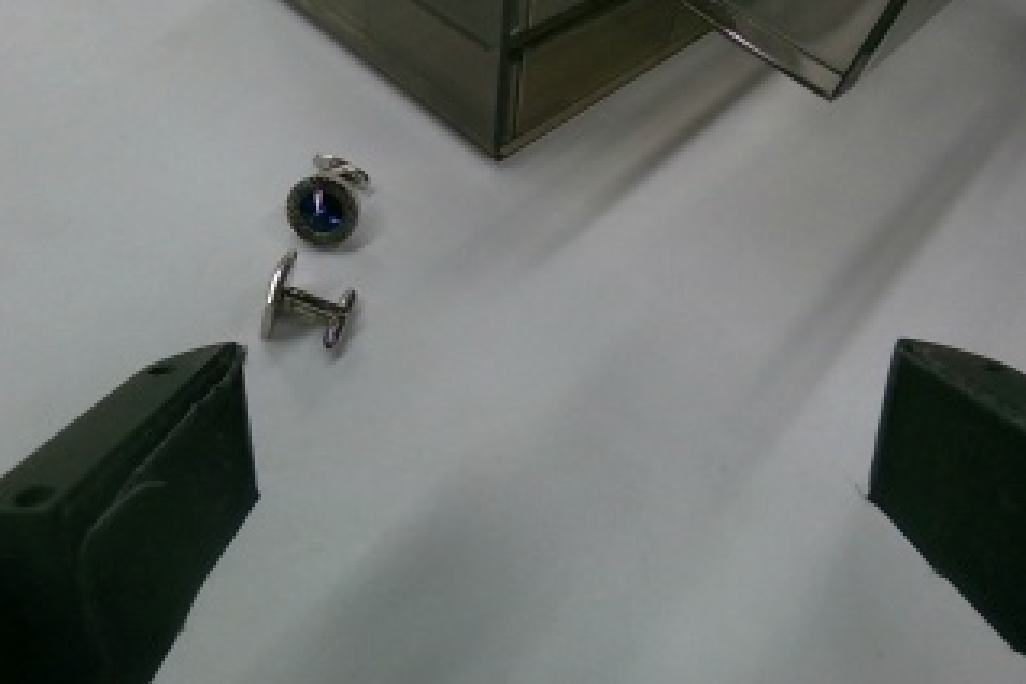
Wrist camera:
Turn the image upside down: which of the round silver cufflink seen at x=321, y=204 or the overhanging lid would now appear higher?

the round silver cufflink

Suppose someone pokes the overhanging lid so it slides right in the picture; does it go toward the centre or away from the centre of the frame?

away from the centre

Suppose the frame were flipped horizontally; would the round silver cufflink then be rightward of the overhanging lid?

yes

If the overhanging lid and the round silver cufflink swapped places, would the overhanging lid end up closer to the camera than it is now?

no

Would tapping the round silver cufflink from the right move it closer to the middle of the image?

no

